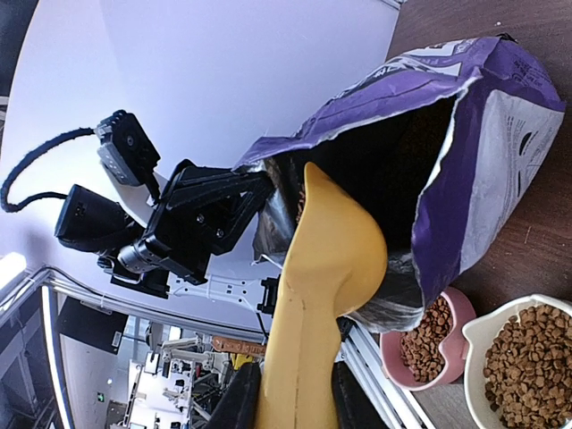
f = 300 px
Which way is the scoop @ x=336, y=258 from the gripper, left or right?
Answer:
right
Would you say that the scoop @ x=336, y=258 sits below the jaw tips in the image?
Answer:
no
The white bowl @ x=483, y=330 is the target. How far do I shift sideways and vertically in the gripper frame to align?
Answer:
right by 16.9 cm; down by 9.5 cm
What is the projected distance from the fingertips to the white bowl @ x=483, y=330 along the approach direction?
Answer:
approx. 9.5 cm
